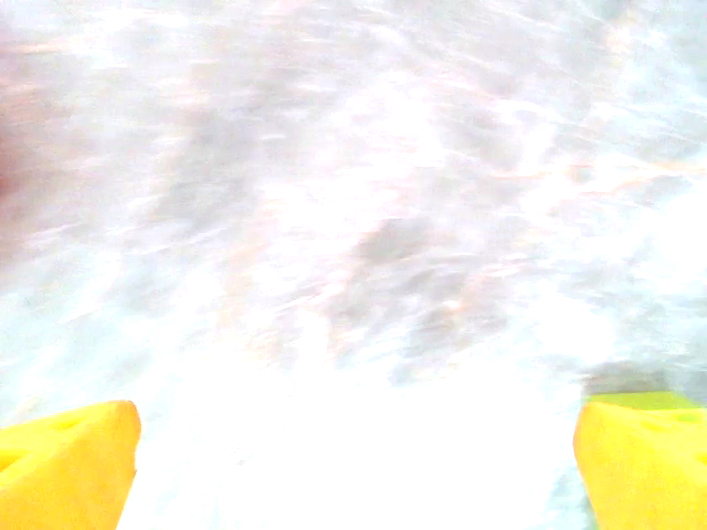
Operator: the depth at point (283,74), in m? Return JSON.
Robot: {"answer_m": 0.171}
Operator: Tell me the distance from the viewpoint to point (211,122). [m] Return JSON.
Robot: {"answer_m": 0.174}
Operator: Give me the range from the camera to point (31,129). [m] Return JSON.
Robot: {"answer_m": 0.181}
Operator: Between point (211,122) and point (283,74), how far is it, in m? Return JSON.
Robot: {"answer_m": 0.035}
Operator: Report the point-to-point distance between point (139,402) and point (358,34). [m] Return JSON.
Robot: {"answer_m": 0.175}
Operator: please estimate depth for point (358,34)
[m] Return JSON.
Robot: {"answer_m": 0.168}
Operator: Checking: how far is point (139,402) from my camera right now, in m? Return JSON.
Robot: {"answer_m": 0.181}
